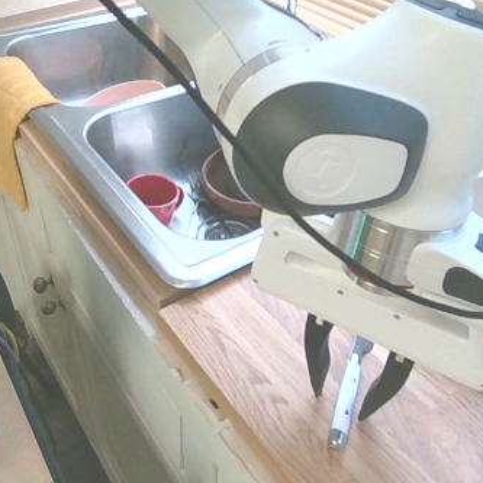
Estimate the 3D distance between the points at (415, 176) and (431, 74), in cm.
6.2
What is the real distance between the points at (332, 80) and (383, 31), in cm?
4.4
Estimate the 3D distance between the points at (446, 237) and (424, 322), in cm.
7.8
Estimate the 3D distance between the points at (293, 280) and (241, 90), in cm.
19.3
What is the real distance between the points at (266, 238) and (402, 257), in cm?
11.8
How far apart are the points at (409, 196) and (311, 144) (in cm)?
8.9
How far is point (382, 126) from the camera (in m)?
0.305
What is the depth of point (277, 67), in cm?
32.2
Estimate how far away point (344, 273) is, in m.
0.434
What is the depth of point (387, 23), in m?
0.322
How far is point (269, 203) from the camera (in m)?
0.332
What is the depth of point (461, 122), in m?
0.324
